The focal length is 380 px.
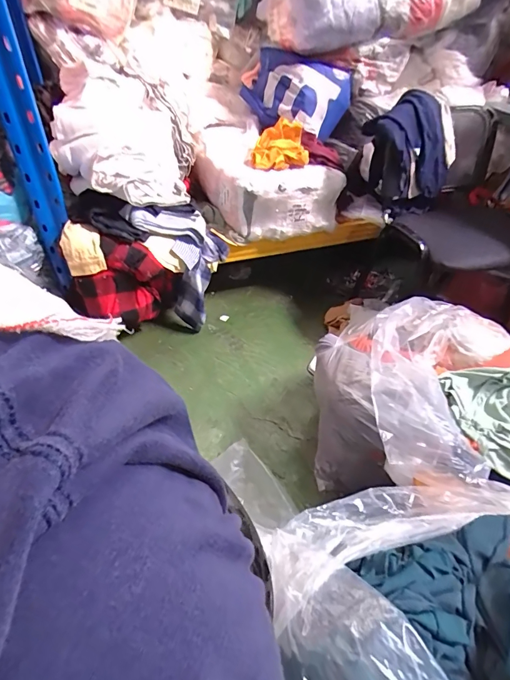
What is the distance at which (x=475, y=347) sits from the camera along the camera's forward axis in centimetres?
101.0

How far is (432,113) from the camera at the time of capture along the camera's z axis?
50.22 inches

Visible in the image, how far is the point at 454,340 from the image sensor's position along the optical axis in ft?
3.278

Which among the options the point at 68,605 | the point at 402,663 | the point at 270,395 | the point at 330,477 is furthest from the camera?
the point at 270,395

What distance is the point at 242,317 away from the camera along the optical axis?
5.024 ft

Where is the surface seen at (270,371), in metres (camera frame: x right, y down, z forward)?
(0.056, 0.112, 1.357)

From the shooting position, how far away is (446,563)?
1.488 feet

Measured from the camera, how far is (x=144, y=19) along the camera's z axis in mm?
1574

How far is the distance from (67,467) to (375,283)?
1727 millimetres

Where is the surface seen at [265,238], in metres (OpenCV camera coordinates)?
(0.041, -0.382, 1.442)

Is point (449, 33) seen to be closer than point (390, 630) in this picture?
No

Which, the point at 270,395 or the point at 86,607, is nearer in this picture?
the point at 86,607

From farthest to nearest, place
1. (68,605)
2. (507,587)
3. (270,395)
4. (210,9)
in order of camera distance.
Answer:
(210,9), (270,395), (507,587), (68,605)

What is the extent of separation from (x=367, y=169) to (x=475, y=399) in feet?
3.554

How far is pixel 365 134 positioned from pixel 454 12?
18.73 inches

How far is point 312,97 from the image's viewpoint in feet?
4.834

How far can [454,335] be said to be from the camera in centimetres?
99.6

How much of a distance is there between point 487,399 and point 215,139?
133.9cm

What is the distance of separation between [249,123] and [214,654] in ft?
5.763

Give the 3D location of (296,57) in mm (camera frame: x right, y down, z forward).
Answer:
(167, -1135, 1538)

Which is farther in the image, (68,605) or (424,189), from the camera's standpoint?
(424,189)

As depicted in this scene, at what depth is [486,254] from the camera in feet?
4.029

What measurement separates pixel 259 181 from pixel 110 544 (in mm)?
1358
